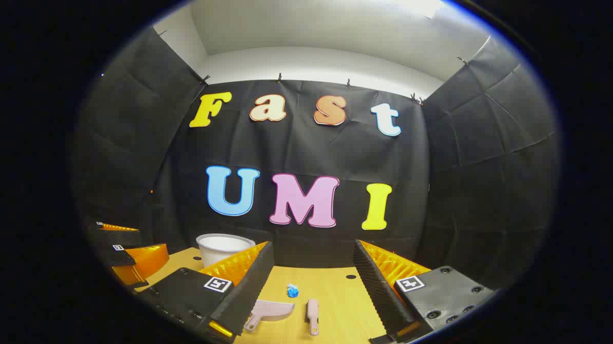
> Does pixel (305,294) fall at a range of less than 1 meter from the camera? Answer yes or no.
yes
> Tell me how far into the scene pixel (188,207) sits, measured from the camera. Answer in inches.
Somewhere near 32.2 inches.
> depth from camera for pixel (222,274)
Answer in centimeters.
Pixel (222,274) sits about 7.4 centimeters away.
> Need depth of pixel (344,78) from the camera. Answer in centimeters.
Maybe 117.3 centimeters.
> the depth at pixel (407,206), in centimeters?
84.1 centimeters.
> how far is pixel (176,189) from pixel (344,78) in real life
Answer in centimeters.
approx 161.0 centimeters
